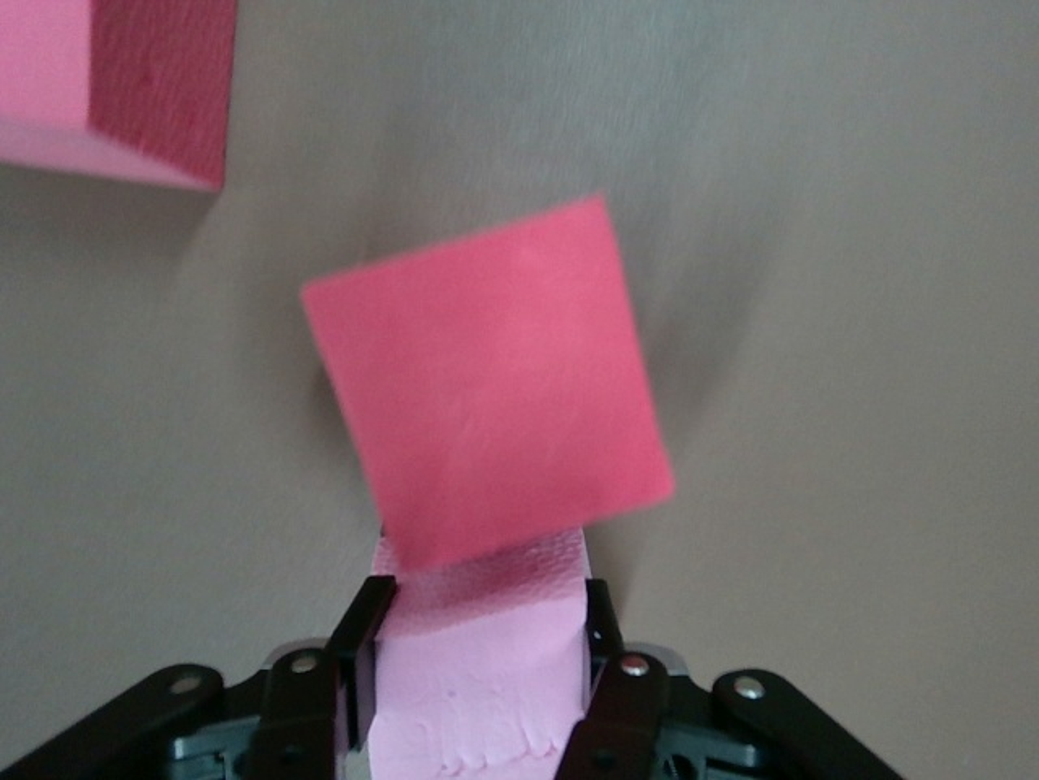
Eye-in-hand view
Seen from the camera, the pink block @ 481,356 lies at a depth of 121 millimetres.
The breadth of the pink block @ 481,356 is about 58 millimetres.
